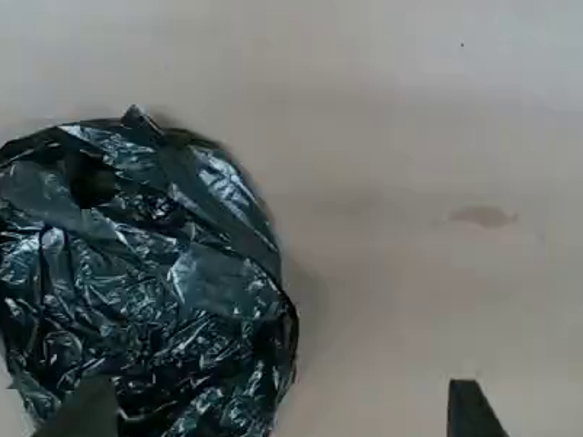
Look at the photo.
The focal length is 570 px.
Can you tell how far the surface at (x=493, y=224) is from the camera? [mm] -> Estimated at 645 mm.
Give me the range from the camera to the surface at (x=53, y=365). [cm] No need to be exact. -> Its depth is about 59 cm.
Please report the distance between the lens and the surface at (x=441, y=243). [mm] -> Roughly 639 mm from the viewpoint.
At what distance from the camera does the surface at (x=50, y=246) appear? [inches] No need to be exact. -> 22 in from the camera.
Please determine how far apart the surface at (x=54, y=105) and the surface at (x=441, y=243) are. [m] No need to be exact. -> Roughly 0.43 m.
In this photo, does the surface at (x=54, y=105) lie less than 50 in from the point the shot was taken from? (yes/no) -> yes
